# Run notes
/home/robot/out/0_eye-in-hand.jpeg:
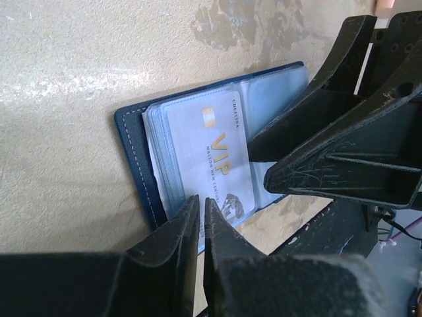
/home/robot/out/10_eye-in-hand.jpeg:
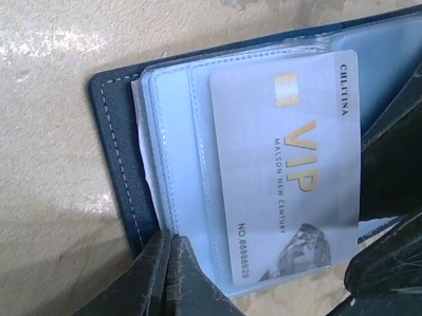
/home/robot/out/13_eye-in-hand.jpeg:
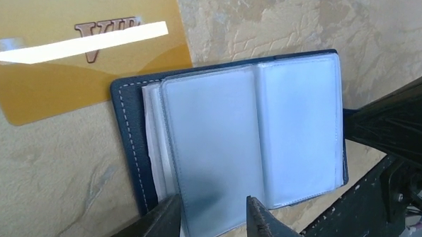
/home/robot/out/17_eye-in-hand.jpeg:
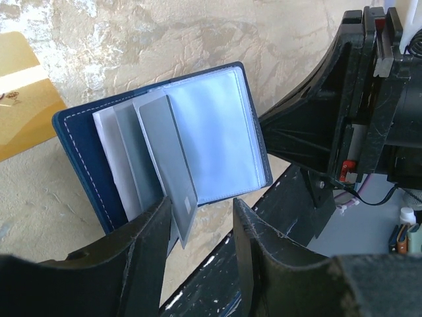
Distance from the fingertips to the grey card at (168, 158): 3.5cm.
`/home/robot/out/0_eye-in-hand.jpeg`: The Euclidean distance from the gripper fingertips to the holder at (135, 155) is 4.6cm.
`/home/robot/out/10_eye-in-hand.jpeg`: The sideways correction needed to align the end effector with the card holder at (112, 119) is 1.7cm to the left.
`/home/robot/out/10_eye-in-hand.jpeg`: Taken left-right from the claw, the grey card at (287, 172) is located 4.3cm to the right.
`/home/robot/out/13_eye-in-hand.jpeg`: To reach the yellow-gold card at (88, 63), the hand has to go left.
